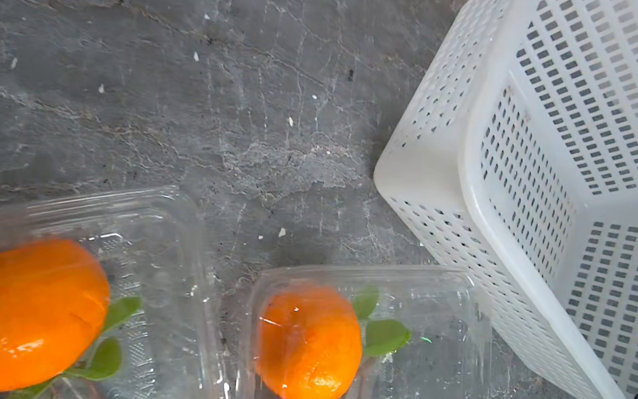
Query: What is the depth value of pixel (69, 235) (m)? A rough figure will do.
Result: 0.18
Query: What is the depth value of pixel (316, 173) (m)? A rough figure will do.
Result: 0.28
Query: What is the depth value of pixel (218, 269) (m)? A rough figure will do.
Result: 0.23
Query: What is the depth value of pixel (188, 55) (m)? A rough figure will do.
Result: 0.22
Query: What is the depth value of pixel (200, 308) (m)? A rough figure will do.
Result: 0.22
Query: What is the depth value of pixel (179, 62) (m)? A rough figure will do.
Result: 0.22
